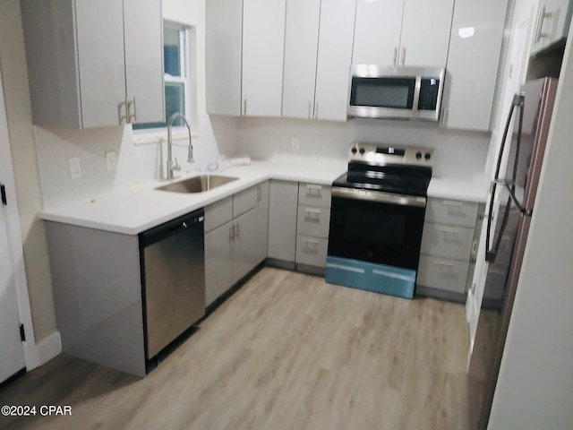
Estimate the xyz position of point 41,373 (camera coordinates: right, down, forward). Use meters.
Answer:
(-1.38, 0.89, 2.38)

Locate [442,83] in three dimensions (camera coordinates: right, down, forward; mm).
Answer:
(1201, -1008, 3260)

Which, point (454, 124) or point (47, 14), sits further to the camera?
point (454, 124)

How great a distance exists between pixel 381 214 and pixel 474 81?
1.23 m

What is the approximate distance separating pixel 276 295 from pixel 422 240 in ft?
4.09

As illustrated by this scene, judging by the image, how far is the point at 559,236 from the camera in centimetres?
148

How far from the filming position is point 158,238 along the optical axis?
2322 millimetres

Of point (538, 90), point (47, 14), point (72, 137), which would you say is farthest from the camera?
point (72, 137)

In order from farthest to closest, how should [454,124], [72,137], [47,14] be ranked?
[454,124] → [72,137] → [47,14]

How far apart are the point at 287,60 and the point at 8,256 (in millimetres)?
2630

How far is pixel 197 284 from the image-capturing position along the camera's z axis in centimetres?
275

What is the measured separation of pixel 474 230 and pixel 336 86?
1.62 m

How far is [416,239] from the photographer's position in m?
3.35

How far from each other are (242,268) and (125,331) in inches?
48.8

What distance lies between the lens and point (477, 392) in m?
1.95

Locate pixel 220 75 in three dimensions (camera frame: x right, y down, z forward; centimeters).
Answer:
(-57, -122, 370)

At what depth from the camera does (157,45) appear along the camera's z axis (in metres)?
2.62

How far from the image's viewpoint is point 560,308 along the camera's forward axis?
1521mm

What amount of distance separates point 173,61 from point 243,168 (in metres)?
1.08

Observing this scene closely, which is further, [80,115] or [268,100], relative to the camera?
[268,100]

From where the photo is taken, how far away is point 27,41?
6.97 feet

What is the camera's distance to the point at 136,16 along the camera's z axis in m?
2.41

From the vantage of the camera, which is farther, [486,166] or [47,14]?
[486,166]
